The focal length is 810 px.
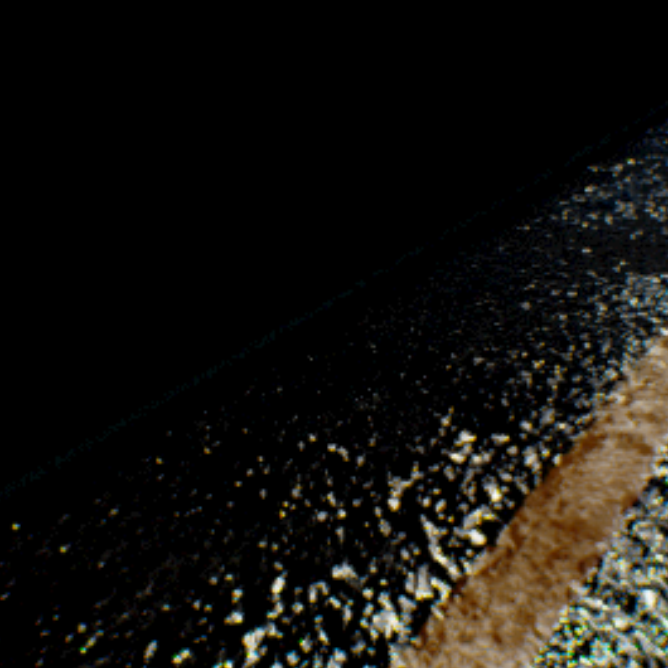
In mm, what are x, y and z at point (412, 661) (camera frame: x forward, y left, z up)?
(951, -91, -378)

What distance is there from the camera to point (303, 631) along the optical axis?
3.32 feet

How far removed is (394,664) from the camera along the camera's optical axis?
95 cm

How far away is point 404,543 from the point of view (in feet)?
3.75

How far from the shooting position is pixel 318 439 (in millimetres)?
1421

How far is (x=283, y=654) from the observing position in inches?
38.7

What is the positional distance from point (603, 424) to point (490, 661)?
55 cm

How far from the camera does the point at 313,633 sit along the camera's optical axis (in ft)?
3.31

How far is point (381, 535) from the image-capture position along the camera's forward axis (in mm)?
1164

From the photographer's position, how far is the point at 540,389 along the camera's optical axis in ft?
4.91

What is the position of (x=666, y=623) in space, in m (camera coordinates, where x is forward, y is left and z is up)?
(0.96, -0.39, -0.34)

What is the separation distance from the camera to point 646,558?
1.06 meters

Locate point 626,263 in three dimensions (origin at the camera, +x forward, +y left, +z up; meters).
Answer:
(2.03, -0.74, 0.18)
